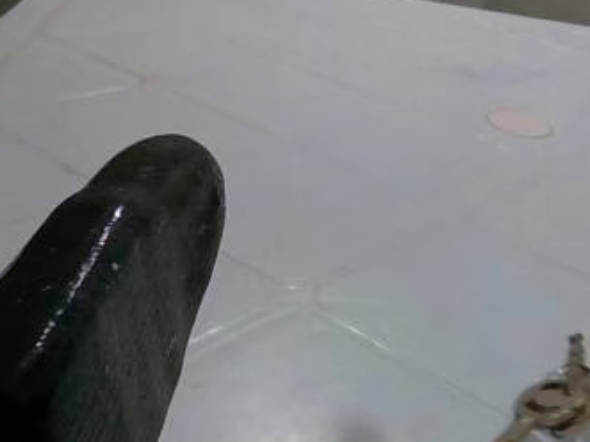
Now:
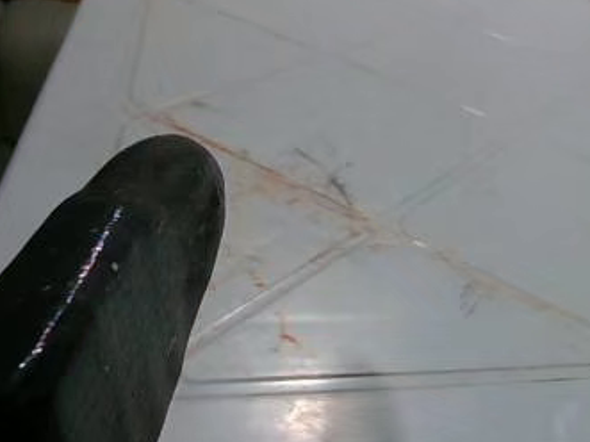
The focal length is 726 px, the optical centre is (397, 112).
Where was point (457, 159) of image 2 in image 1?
hidden
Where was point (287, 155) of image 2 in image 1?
out of view
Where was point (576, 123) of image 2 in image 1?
[364, 278]
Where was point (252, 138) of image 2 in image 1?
out of view
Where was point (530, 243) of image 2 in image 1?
out of view
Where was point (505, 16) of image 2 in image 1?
[365, 139]
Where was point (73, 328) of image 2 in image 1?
on the gripper
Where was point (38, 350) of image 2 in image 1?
on the gripper
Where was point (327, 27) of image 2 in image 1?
hidden
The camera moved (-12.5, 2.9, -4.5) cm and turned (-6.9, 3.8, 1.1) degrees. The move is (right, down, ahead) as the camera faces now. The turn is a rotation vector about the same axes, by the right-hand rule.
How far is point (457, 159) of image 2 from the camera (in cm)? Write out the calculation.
In image 1: hidden, so can't triangulate
Depth ≈ 31.2 cm
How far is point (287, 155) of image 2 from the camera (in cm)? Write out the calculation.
In image 1: out of view, so can't triangulate
Depth ≈ 28.8 cm
